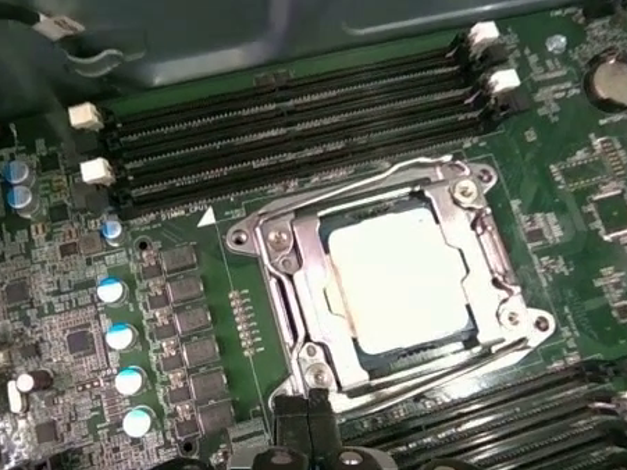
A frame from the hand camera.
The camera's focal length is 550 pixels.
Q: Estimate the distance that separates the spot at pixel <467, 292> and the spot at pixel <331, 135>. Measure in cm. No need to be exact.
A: 7
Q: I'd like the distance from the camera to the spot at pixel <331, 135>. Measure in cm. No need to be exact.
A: 20
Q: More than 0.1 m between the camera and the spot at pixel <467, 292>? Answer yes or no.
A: yes
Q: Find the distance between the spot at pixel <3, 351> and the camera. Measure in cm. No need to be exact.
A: 17
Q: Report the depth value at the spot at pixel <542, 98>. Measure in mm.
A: 223
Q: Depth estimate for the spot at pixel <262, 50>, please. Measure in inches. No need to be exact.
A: 8
